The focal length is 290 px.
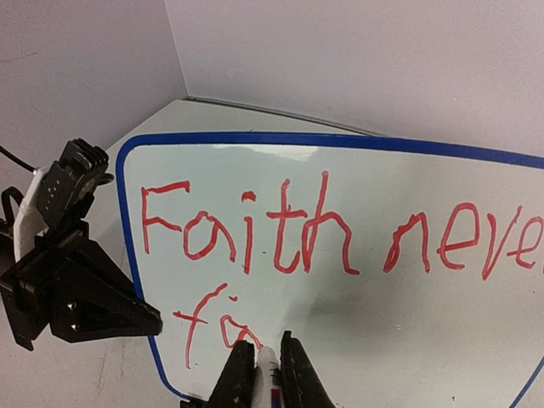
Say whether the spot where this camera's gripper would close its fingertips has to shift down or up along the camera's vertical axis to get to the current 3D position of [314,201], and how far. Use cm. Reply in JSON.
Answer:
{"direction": "up", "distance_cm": 5.3}

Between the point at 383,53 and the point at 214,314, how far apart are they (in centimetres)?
43.5

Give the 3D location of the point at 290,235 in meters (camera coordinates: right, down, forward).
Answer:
(0.012, 0.014, 0.142)

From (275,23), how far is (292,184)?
447 millimetres

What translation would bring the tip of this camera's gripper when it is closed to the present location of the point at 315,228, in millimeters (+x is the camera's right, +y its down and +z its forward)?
(22, -40, 44)

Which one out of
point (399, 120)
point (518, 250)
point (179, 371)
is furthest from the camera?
point (399, 120)

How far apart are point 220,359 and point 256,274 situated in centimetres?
7.7

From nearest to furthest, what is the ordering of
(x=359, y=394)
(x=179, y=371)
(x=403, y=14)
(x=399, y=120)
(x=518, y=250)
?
(x=518, y=250) < (x=359, y=394) < (x=179, y=371) < (x=403, y=14) < (x=399, y=120)

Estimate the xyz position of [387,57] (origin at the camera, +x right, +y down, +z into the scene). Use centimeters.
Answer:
(19.0, -23.2, 39.2)

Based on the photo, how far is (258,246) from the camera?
148 millimetres

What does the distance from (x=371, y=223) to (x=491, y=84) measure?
0.385m

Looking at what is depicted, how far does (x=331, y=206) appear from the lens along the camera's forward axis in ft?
0.437

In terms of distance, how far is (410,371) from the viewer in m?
0.148

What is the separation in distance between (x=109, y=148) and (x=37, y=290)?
498 millimetres

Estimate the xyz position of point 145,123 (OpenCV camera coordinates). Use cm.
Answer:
(-27.3, -18.7, 61.2)

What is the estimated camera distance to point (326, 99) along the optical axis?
1.677 ft

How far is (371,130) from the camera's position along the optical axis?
1.642 ft

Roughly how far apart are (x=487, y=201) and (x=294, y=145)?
3.90 inches

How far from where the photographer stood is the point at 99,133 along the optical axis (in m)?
0.540

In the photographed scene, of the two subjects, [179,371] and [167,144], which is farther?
[179,371]

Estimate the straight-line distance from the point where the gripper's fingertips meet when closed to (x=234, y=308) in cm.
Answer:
7.2

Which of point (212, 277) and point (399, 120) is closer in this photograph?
point (212, 277)

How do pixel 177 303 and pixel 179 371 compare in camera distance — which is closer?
pixel 177 303

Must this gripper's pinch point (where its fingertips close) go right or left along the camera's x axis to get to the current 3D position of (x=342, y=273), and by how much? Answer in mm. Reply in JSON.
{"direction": "right", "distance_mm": 37}

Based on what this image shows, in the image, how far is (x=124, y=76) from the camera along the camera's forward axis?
1.773ft

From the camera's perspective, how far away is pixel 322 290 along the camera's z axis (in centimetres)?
14.6

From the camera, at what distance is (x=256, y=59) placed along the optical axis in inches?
20.94
